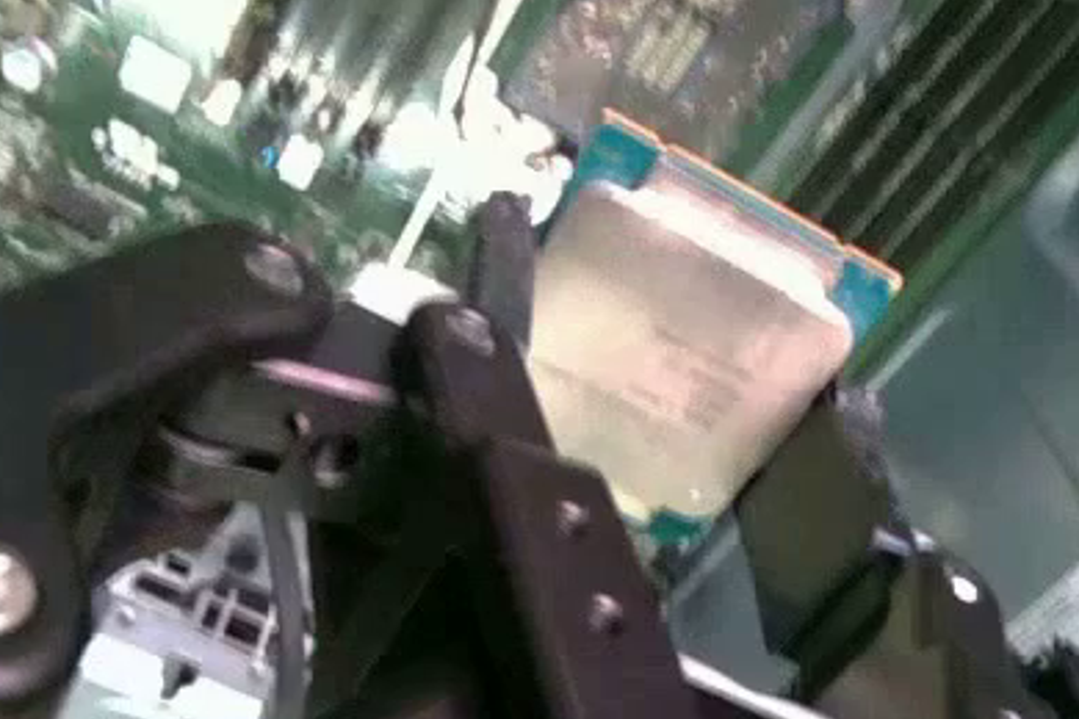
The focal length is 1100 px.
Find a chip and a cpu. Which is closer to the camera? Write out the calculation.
Chip: pixel (679, 9), depth ~ 23.7 cm
Cpu: pixel (690, 335), depth ~ 14.2 cm
Comparison: 14.2 < 23.7
Closer to the camera: cpu
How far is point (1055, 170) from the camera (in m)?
0.256
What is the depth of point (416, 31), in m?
0.240
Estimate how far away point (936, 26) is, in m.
0.239
